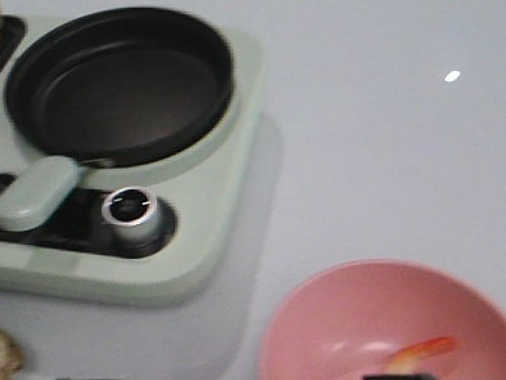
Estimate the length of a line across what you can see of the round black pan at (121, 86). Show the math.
Physical size ≈ 16.1 cm
Edge pixels: (7, 86), (232, 86)
Size in pixels = 232 − 7 = 225 px
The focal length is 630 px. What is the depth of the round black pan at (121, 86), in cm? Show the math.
Depth = focal length × physical size / size in pixels = 630 × 16.1 / 225 = 45.1 cm
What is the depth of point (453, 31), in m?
0.56
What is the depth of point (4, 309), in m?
0.42
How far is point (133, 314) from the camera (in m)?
0.41
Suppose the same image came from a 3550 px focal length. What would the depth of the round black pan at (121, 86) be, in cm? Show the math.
Depth = focal length × physical size / size in pixels = 3550 × 16.1 / 225 = 254.0 cm
